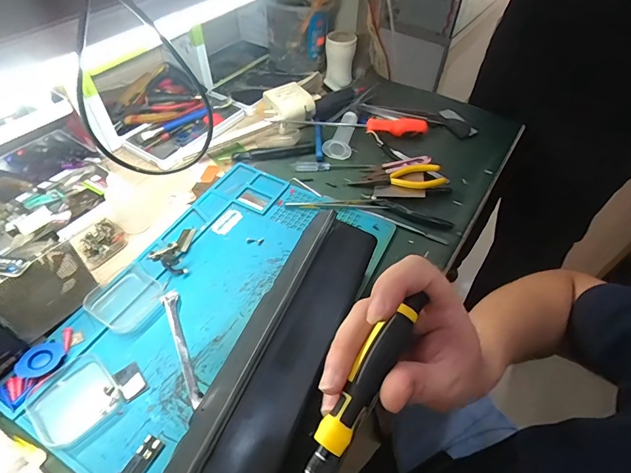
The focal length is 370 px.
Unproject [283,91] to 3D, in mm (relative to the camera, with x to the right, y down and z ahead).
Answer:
(-53, -236, 610)

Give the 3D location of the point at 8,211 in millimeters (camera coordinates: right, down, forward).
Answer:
(-375, -30, 457)

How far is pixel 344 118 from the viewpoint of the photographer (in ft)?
2.028

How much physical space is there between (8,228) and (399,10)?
132.6 centimetres

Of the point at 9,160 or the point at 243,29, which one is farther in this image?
the point at 243,29

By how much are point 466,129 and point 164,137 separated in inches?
19.31

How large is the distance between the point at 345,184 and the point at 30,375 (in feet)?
1.342

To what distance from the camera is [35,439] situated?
0.312 metres

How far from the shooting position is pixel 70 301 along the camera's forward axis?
0.388m

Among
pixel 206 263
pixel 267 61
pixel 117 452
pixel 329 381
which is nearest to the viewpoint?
pixel 329 381

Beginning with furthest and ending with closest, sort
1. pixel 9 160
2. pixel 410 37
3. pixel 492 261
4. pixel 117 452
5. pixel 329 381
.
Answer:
pixel 410 37 > pixel 492 261 > pixel 9 160 > pixel 117 452 > pixel 329 381

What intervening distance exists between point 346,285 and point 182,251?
0.670ft

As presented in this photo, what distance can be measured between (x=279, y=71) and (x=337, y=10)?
0.159 m

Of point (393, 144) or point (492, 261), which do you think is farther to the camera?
point (492, 261)

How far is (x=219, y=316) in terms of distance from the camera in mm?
395

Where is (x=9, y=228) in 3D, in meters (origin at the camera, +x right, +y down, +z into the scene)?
(-0.381, -0.010, 0.467)

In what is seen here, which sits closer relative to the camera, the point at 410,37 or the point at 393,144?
the point at 393,144

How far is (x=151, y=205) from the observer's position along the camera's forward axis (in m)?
0.501

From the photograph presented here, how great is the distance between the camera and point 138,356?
1.189ft

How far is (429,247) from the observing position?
45.7 cm

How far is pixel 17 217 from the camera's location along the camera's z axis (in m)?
0.478

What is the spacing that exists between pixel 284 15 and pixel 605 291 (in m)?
0.622

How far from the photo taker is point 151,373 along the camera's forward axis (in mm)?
354
